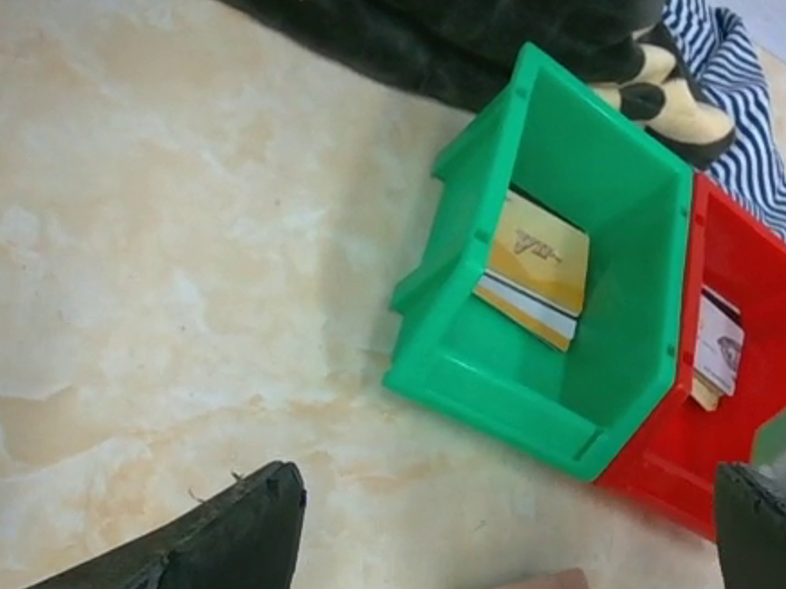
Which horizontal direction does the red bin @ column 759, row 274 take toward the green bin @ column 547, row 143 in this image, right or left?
left
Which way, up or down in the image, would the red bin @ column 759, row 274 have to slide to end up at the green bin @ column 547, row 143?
up
